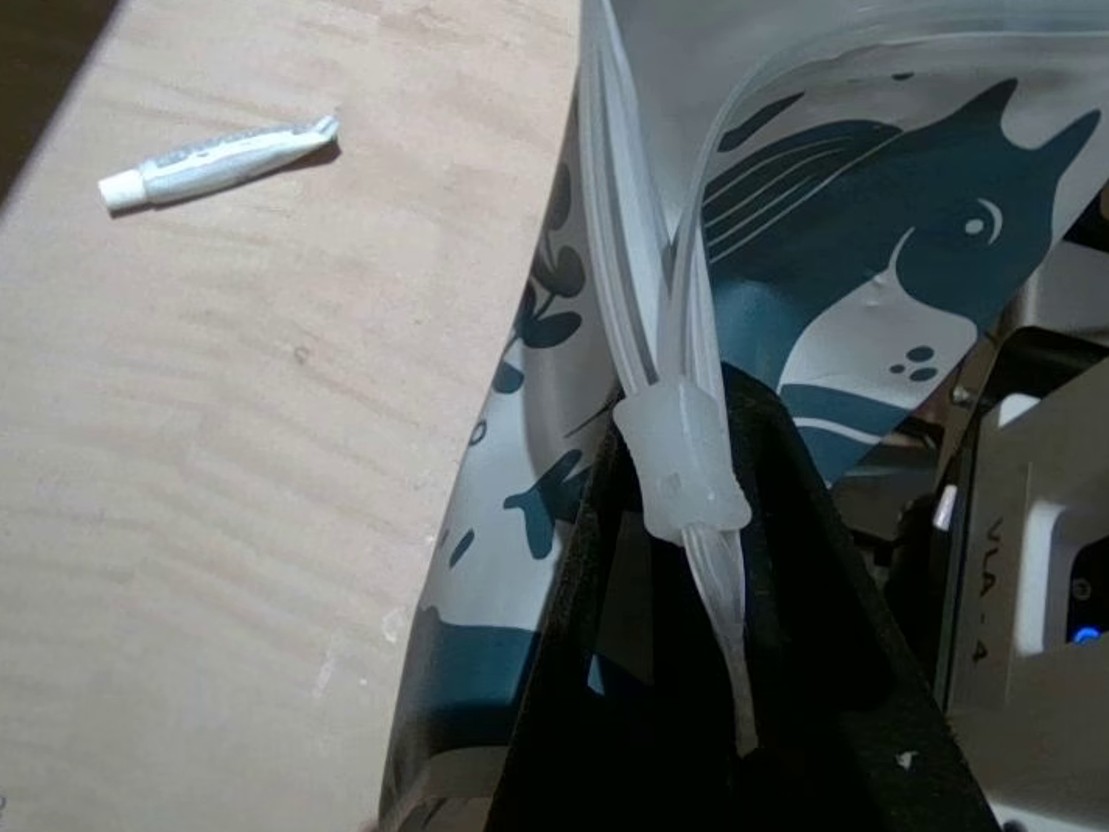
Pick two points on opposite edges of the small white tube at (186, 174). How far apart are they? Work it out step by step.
True size ≈ 7.3 cm
Edges: (101, 201), (337, 127)
Size in the image = √((337 − 101)² + (201 − 127)²) = 247 px
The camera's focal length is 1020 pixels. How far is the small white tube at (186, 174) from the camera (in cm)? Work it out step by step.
Depth = focal length × true size ÷ size in the image = 1020 × 7.3 ÷ 247 = 30.1 cm
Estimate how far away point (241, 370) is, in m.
0.295
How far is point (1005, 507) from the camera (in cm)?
42.1
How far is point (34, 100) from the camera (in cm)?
31.1
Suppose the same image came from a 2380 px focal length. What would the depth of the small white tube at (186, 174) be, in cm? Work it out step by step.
Depth = focal length × true size ÷ size in the image = 2380 × 7.3 ÷ 247 = 70.3 cm
